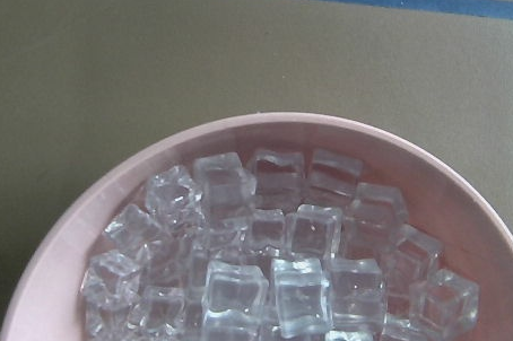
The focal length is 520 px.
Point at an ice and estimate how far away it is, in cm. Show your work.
Pixel: (443, 302)
Opposite edges: (410, 307), (477, 307)
Span in pixels = 477 - 410 = 67 px
Physical span ≈ 2.8 cm
Distance = focal length × physical span / span in pixels = 520 × 2.8 / 67 = 21.7 cm
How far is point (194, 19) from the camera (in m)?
0.28
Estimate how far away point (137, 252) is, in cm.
23.0
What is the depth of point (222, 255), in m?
0.23
